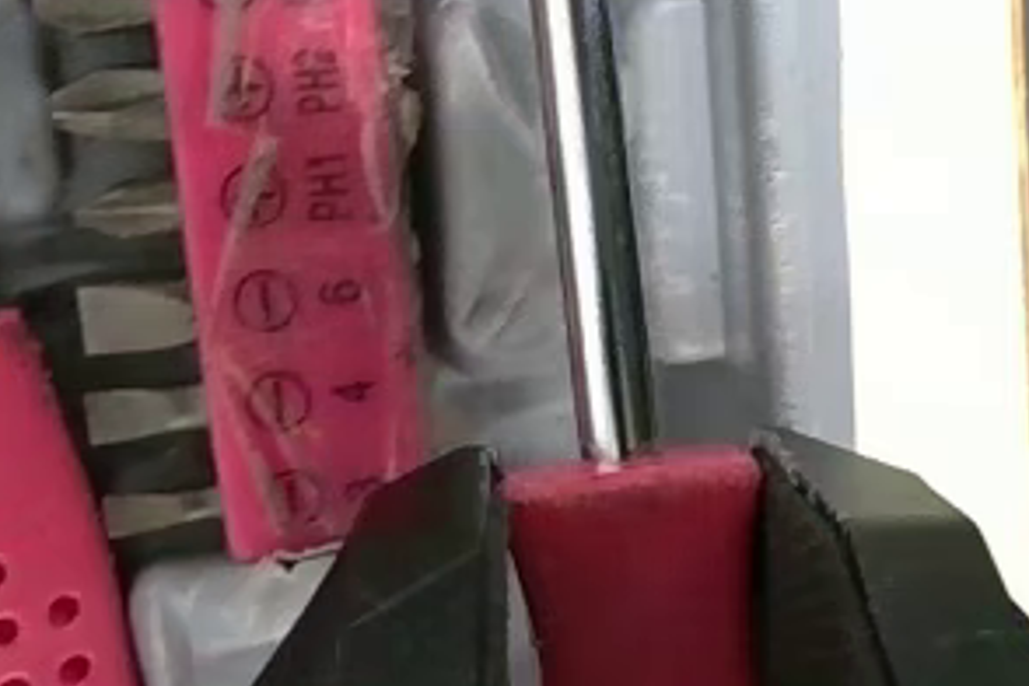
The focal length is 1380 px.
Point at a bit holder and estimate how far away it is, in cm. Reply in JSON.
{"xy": [271, 225], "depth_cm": 10.3}
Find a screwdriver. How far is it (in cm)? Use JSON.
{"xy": [558, 68], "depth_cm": 10.0}
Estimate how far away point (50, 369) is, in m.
0.104
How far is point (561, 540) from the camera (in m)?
0.094
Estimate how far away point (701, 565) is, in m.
0.093
